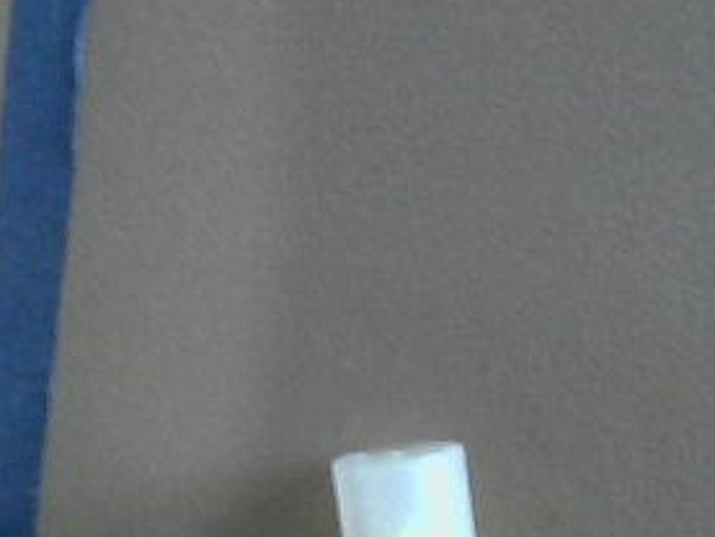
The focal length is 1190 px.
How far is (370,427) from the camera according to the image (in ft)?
0.480

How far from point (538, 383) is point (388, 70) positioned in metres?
0.042

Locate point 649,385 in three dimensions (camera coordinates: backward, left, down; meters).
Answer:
(-0.146, -0.036, 0.014)

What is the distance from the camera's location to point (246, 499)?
146mm

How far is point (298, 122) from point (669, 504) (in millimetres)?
65

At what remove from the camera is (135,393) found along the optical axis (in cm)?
14.7

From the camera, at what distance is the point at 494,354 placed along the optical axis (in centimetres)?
14.6

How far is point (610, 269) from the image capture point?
0.481ft

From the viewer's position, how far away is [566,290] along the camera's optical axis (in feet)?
0.481

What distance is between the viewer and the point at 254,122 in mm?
148

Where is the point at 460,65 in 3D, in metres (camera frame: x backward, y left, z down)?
(-0.148, -0.012, -0.024)

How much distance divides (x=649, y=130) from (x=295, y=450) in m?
0.058

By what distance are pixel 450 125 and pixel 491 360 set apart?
0.029m

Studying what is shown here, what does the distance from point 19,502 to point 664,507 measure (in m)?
0.080

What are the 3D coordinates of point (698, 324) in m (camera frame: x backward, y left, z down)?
(-0.146, -0.041, 0.007)

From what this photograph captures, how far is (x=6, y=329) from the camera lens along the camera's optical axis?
0.147 meters

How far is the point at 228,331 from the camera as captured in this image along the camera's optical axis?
147 millimetres

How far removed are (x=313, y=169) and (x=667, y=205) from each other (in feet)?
0.141
